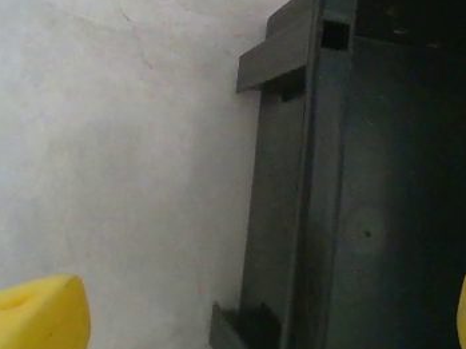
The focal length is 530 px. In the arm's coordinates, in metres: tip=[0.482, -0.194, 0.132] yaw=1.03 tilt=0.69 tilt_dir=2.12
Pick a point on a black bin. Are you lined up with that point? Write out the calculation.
Black bin: at (383, 222)
Going straight down, the gripper lands at: (169, 241)
Gap right in the image ≈ 0.084 m
Gap up in the image ≈ 0.004 m
Image right, in the arm's axes = (cos(yaw), sin(yaw)) = (cos(1.03), sin(1.03)) = (0.515, 0.857)
Image up, in the arm's axes = (-sin(yaw), cos(yaw)) = (-0.857, 0.515)
Move = gap right × image right + gap up × image up = 0.084 × (0.515, 0.857) + 0.004 × (-0.857, 0.515) = (0.040, 0.074) m
Target = tip + move = (0.482, -0.194) + (0.040, 0.074) = (0.522, -0.120) m
Length of the move = √(0.040² + 0.074²) = 0.084 m
Lined up (within 0.02 m)? 0.084 ≥ 0.02, so no
